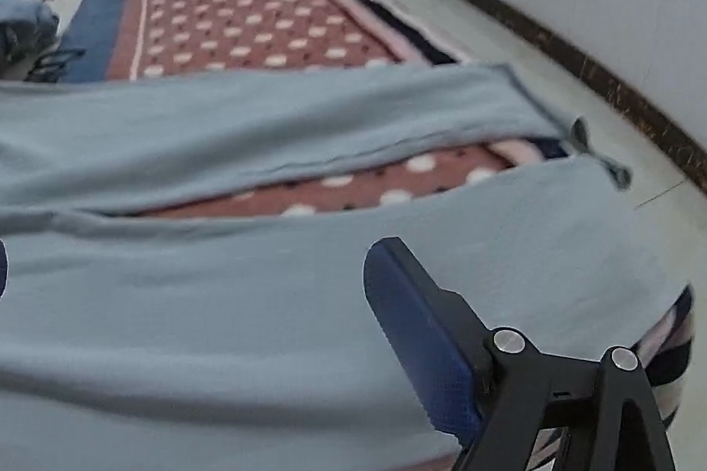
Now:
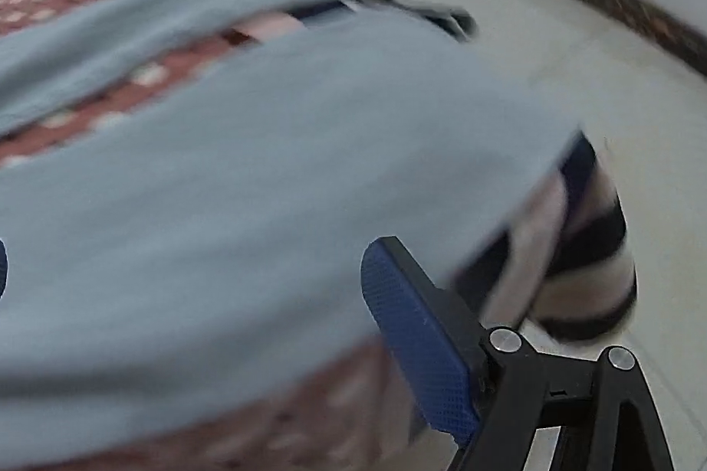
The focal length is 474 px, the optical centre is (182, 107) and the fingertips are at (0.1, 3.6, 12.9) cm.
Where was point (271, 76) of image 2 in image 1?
[529, 194]
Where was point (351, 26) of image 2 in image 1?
[573, 165]
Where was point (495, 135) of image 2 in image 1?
[645, 272]
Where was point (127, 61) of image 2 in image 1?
[399, 143]
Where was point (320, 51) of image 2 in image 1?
[558, 183]
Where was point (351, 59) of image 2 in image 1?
[576, 195]
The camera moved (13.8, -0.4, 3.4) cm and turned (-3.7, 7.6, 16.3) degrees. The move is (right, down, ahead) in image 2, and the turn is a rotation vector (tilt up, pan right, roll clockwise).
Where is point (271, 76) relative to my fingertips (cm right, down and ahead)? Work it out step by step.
Same point in image 1: (529, 194)
Lens distortion: too large to triangulate
Depth by eye: about 21.4 cm
Right of the camera = (x - centre x) * depth / focal length = (271 - 182) * 21.4 / 474 = 4.0 cm
Down from the camera = (y - centre y) * depth / focal length = (76 - 107) * 21.4 / 474 = -1.4 cm
Offset = (right, down, depth) - fingertips = (4.0, -1.4, 21.4) - (0.1, 3.6, 12.9) = (3.9, -5.0, 8.5) cm
Would the fingertips close on that exact spot? no
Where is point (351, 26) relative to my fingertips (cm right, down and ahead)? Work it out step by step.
Same point in image 1: (573, 165)
Lens distortion: too large to triangulate
Depth by eye: about 22.6 cm
Right of the camera: about 8.5 cm
Down from the camera: about -4.1 cm
Offset = (right, down, depth) - fingertips = (8.5, -4.1, 22.6) - (0.1, 3.6, 12.9) = (8.4, -7.7, 9.7) cm
Would the fingertips close on that exact spot? no
